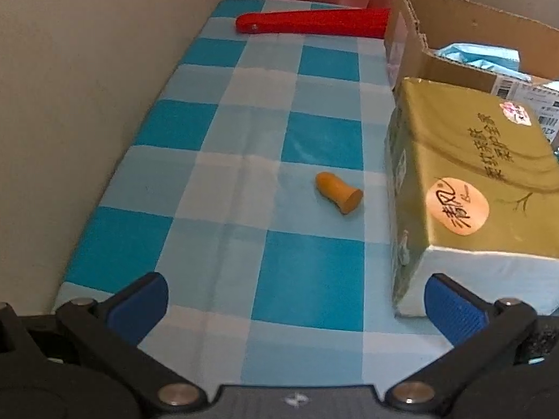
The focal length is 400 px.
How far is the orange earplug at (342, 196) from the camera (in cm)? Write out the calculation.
True size ≈ 3.2 cm
Edge pixels: (314, 180), (358, 206)
Apparent size = √((358 - 314)² + (206 - 180)²) = 51 px
Distance = focal length × true size / apparent size = 400 × 3.2 / 51 = 25.1 cm
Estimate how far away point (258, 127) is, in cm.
29.2
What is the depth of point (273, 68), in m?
0.35
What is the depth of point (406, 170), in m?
0.20
